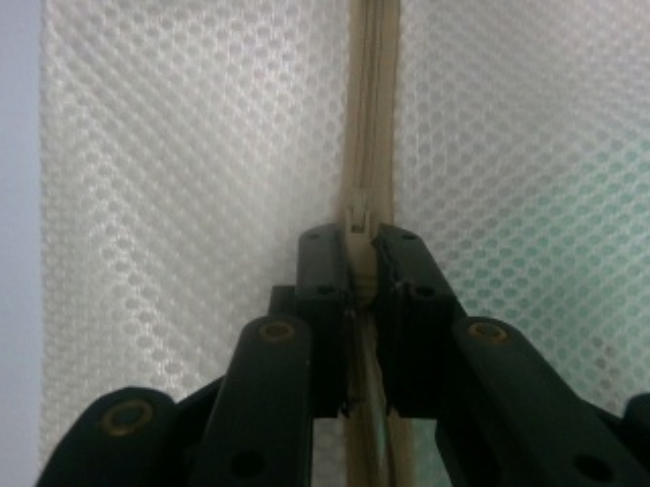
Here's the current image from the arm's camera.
Question: Pixel (169, 427) or pixel (145, 76), farther from camera? Return JSON.
Answer: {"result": "pixel (145, 76)"}

Question: Next, the distance between pixel (145, 76) and pixel (181, 37). Give it in centimetres. Return JSON.
Answer: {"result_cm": 1.3}

Question: How far away from the viewer does pixel (590, 207) sit? Give it in centimetres. Return JSON.
Answer: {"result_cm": 11.9}

Question: Is pixel (648, 169) set back farther from the camera than pixel (370, 408)? Return JSON.
Answer: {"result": true}

